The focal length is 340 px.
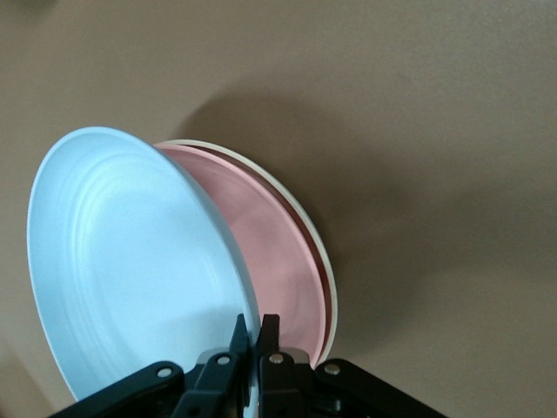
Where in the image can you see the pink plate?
(278, 253)

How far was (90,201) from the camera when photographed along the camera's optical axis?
0.210 metres

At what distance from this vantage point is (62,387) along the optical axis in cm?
44.9

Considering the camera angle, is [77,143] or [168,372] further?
[77,143]

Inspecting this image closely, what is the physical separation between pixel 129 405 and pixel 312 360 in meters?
0.098

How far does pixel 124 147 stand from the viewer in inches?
6.84

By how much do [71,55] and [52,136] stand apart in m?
0.078

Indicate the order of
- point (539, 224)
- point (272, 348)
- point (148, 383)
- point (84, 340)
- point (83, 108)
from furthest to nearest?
point (83, 108)
point (84, 340)
point (539, 224)
point (272, 348)
point (148, 383)

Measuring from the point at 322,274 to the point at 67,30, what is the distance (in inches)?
10.13

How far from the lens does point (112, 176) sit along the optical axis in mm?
192

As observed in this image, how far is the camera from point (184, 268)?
19.0cm

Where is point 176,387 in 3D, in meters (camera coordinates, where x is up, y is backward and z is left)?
(-0.056, -0.106, 0.033)

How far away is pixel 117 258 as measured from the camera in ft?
0.715

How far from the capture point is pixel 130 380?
0.105 meters

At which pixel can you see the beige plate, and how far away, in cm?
(324, 260), 19.0 cm

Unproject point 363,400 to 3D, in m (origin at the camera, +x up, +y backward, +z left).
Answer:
(-0.053, -0.094, -0.023)

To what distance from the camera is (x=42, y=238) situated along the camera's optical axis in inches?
8.86

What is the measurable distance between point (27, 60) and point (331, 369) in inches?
13.23

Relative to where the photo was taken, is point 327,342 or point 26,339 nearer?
point 327,342
